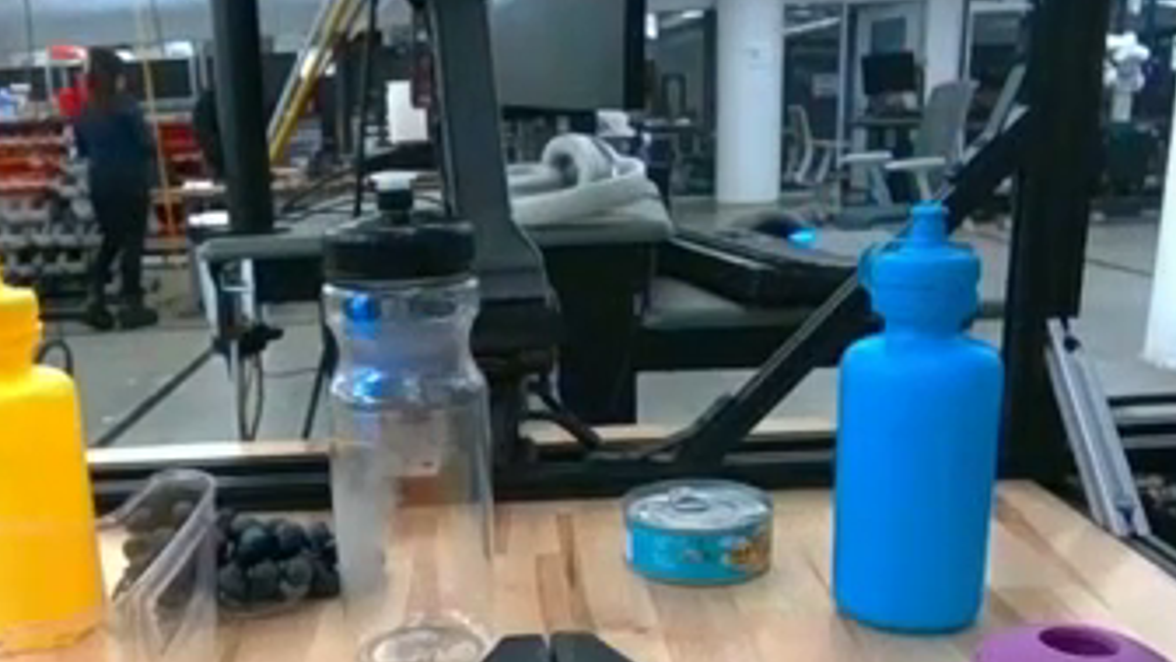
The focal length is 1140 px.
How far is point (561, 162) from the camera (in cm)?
112.7
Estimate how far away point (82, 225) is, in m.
5.32
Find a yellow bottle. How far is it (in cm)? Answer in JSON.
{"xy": [5, 401], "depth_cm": 55.2}
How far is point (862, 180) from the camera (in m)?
4.82
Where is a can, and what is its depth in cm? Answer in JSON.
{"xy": [698, 520], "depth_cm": 62.7}
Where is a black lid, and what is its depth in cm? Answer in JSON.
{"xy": [386, 250], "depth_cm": 47.3}
